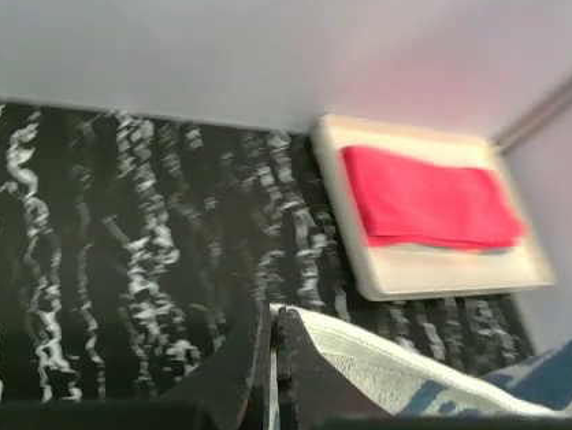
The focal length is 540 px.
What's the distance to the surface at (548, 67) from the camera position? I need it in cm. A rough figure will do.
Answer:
Roughly 83cm.
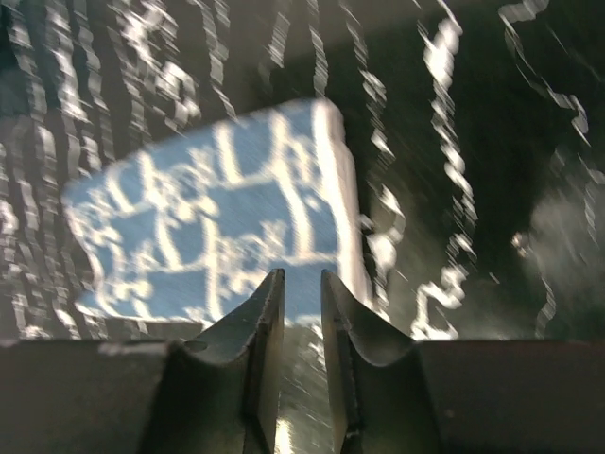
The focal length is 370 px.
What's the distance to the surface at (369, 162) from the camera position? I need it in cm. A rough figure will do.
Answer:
Roughly 21cm.
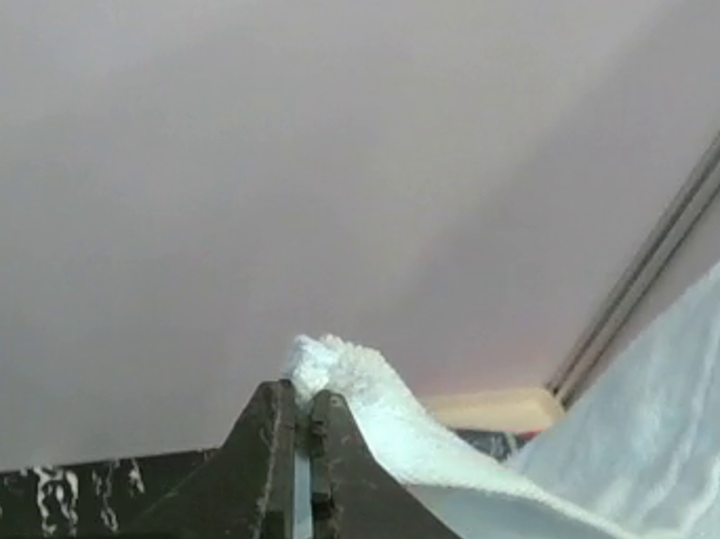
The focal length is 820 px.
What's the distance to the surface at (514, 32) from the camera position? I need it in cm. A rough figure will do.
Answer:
Roughly 69cm.
